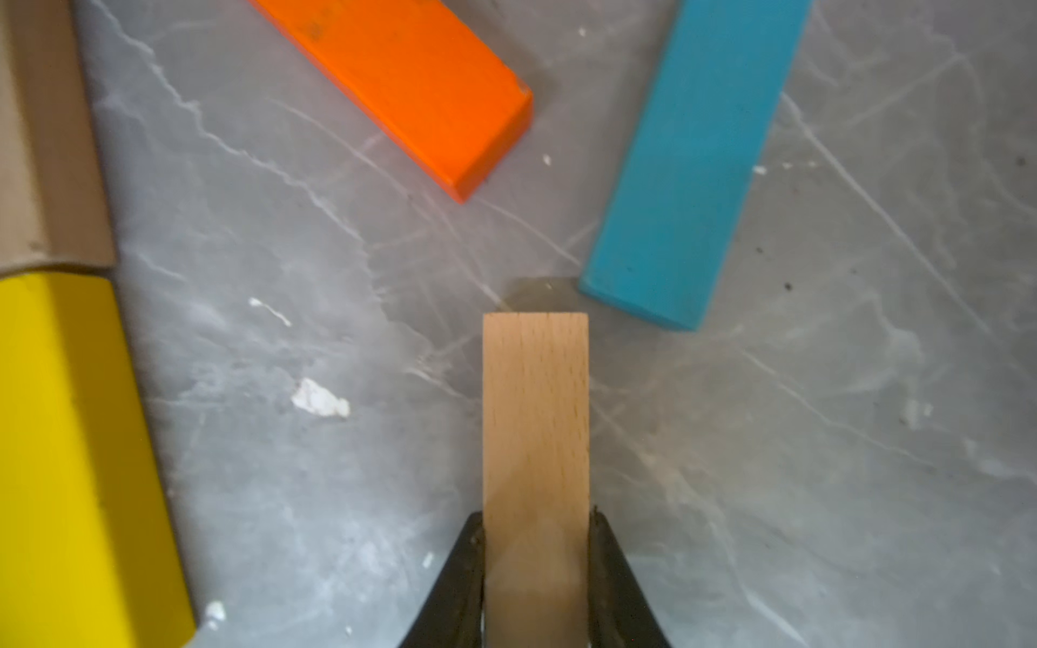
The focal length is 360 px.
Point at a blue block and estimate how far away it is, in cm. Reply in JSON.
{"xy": [671, 217], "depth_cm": 8.7}
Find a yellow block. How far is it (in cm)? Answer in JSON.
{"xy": [99, 599], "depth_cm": 8.0}
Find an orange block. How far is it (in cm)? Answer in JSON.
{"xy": [405, 59], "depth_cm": 8.6}
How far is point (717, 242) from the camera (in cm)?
8.7
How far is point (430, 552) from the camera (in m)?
0.098
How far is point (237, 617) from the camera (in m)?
0.097
